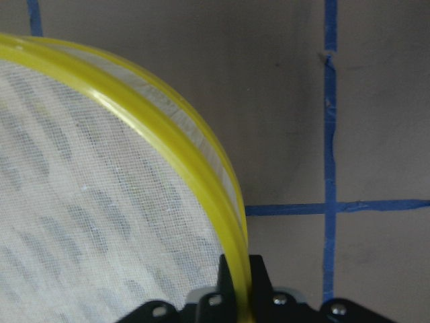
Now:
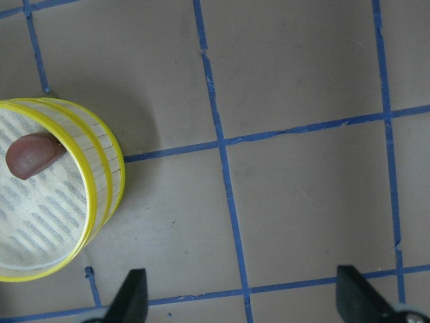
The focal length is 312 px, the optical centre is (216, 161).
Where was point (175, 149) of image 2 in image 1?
[253, 208]
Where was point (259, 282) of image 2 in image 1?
out of view
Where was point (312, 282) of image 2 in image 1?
out of view
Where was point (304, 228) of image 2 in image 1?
out of view
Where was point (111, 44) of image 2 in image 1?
[172, 20]
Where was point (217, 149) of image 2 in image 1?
[322, 216]
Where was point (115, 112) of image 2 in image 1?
hidden
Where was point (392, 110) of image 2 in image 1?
out of view
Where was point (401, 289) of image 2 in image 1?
out of view
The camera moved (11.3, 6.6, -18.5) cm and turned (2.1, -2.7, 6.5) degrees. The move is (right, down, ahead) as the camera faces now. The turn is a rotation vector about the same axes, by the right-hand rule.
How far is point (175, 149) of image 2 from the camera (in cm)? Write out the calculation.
Same point in image 1: (253, 208)
Lens distortion: small
With the camera's turn undone = (253, 208) rotated by (-2.1, 2.7, -6.5) degrees = (274, 215)
Parallax in x = 274 − 175 = 99 px
Pixels from centre = 274 − 216 = 58 px
Depth = (focal length × move right − pixels from centre × move ahead) / parallax = (312 × 11.3 − 58 × (-18.5)) / 99 = (3525.6 − (-1073)) / 99 = 4598.6 / 99 = 46.5 cm
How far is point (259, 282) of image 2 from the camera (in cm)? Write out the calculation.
Same point in image 1: out of view, so can't triangulate
Estimated depth ≈ 49.4 cm
